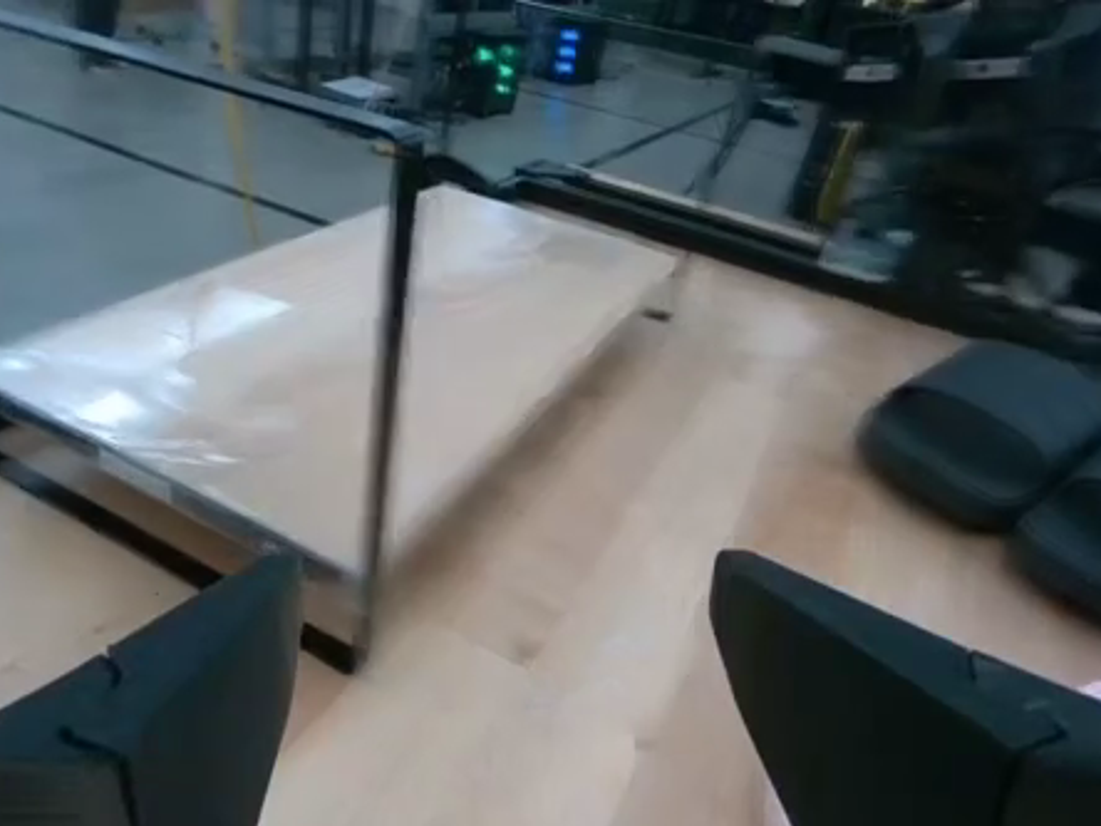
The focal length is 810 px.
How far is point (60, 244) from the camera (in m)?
2.534
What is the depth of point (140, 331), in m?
0.367
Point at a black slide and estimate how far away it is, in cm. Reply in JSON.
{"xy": [985, 430], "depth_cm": 41.2}
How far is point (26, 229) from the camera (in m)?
2.576
